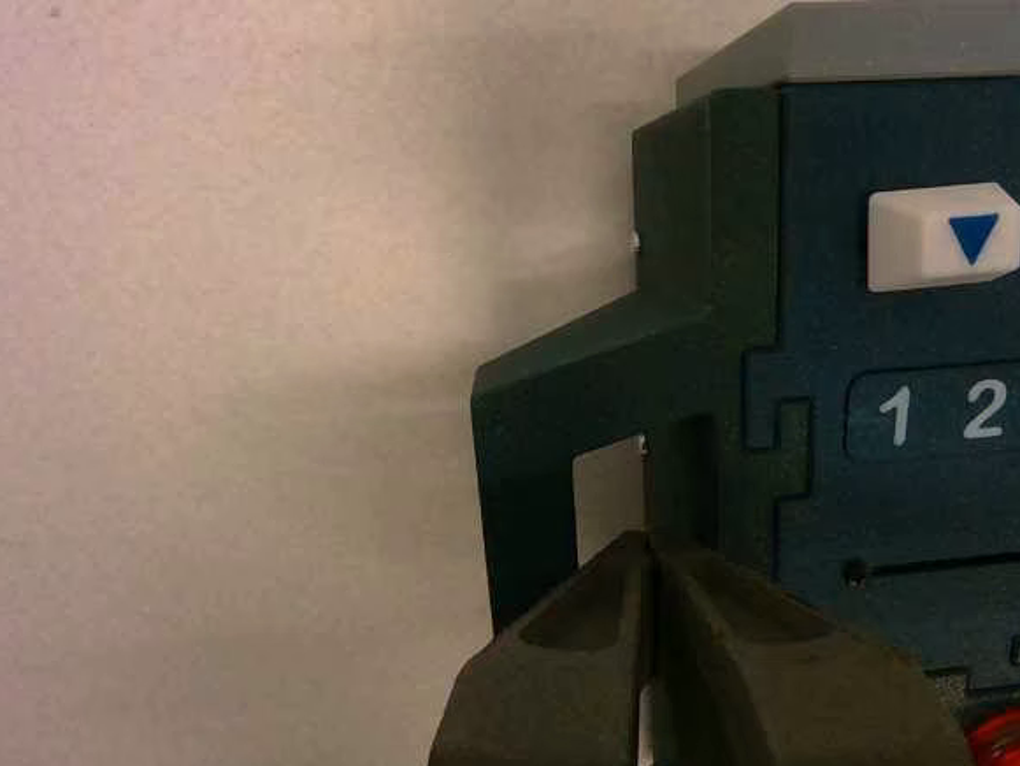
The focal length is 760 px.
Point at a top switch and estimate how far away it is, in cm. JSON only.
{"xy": [941, 229], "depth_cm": 10.1}
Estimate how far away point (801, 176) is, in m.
0.107
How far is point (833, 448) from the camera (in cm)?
12.1
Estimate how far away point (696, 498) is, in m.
0.128
